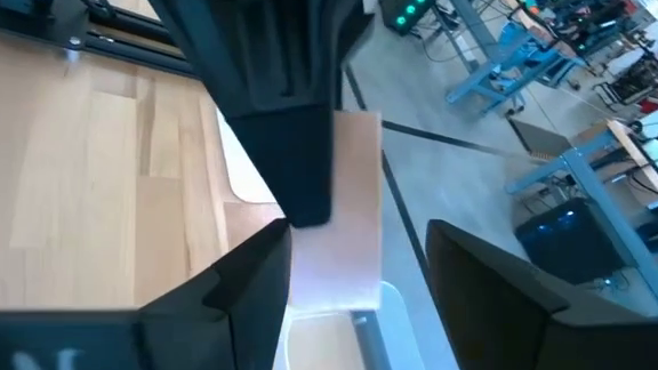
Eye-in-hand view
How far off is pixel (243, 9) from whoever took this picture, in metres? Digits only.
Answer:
0.103
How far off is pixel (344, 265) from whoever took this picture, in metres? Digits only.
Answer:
0.119
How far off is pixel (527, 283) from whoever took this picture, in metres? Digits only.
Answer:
0.069
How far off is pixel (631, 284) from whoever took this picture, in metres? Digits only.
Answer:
2.501
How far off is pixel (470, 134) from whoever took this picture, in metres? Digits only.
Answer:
3.084
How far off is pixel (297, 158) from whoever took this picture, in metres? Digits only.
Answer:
0.112
